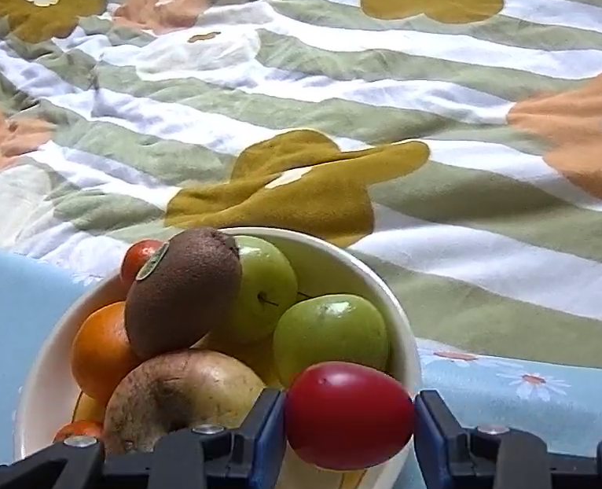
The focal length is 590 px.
**need distance pixel (156,268) to the tomato near (351,417)**
about 137 millimeters

**need distance pixel (193,92) to pixel (601,208)**
about 614 millimeters

**need distance pixel (353,110) to pixel (501,382)**
about 551 millimeters

**need distance pixel (91,156) to pixel (545,79)**
about 659 millimeters

